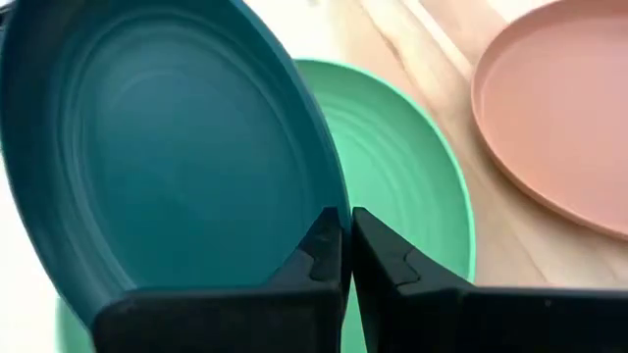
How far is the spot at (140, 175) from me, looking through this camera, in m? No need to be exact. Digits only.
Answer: 0.14
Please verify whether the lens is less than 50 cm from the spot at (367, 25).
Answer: yes
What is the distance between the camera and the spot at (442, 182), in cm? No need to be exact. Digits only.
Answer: 18
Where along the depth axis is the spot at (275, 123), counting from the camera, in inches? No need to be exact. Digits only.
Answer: 5
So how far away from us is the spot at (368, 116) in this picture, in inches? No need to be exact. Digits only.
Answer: 8
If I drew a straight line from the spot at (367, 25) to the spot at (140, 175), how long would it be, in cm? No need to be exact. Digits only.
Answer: 24
